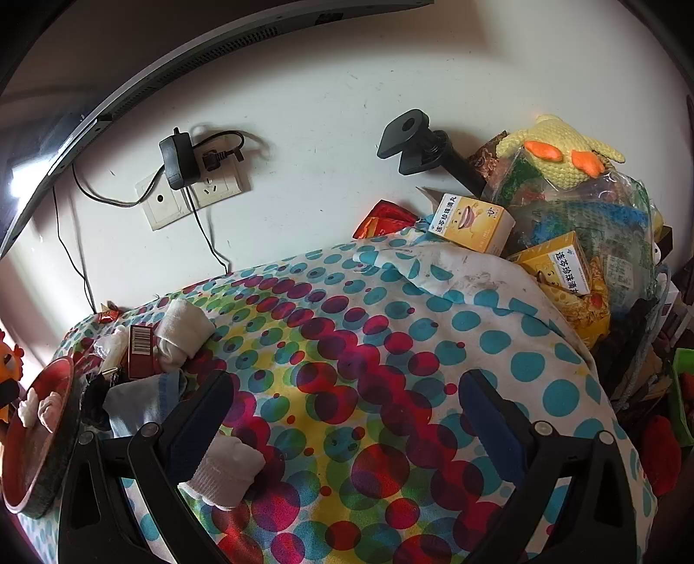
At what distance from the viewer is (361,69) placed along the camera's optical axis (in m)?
0.254

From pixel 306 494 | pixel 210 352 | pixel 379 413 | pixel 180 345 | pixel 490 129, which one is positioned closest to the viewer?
pixel 306 494

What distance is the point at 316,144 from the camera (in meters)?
0.309

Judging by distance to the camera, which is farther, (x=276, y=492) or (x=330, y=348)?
(x=330, y=348)

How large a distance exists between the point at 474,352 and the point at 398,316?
76 millimetres

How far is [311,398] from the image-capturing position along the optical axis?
180 millimetres

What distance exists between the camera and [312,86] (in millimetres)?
264

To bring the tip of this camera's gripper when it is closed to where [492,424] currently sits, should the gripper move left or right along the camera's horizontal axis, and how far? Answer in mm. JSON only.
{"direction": "right", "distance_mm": 49}

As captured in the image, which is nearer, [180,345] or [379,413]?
[379,413]

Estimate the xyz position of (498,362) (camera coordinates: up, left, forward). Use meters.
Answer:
(-0.047, -0.106, 0.161)

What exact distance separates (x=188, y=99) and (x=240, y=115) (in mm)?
89

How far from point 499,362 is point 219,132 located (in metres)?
0.400

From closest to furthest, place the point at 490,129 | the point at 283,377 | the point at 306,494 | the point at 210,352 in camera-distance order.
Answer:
the point at 306,494 < the point at 283,377 < the point at 210,352 < the point at 490,129

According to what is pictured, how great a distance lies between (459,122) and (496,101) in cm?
8.3

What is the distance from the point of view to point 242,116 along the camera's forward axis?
0.898ft

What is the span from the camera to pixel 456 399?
0.153 metres

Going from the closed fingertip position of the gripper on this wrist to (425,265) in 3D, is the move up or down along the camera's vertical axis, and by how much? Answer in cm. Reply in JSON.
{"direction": "up", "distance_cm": 6.4}

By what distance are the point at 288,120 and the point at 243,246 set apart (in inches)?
7.65

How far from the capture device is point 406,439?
0.140 metres

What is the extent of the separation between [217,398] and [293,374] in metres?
0.116

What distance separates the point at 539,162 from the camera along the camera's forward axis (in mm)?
217

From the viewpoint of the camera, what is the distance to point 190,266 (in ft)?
1.260

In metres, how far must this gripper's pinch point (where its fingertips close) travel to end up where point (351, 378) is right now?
0.064

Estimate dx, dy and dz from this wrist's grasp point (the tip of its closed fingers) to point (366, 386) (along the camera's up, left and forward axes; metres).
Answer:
(-0.028, -0.013, 0.050)

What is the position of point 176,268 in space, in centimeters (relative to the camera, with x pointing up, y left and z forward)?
(4.5, 28.4, 38.2)

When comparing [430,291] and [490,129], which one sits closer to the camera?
[430,291]

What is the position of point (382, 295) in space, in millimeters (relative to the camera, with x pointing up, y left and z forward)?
(-1, -35, 261)
